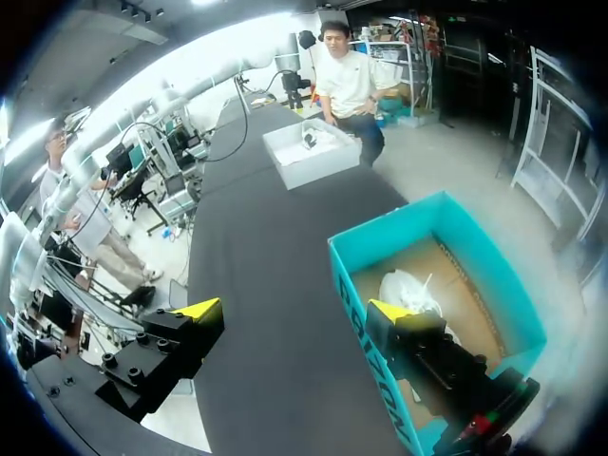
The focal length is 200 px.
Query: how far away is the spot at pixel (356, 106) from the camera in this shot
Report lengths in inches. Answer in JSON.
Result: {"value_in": 50.3}
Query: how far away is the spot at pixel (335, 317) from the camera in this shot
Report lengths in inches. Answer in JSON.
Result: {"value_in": 15.1}
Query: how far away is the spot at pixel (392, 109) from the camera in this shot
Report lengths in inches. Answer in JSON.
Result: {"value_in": 99.4}
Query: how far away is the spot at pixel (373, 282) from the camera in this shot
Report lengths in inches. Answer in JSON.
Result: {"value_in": 15.9}
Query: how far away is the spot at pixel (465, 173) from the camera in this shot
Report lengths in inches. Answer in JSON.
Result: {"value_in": 62.4}
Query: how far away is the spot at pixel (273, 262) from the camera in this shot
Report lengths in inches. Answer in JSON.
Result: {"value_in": 20.2}
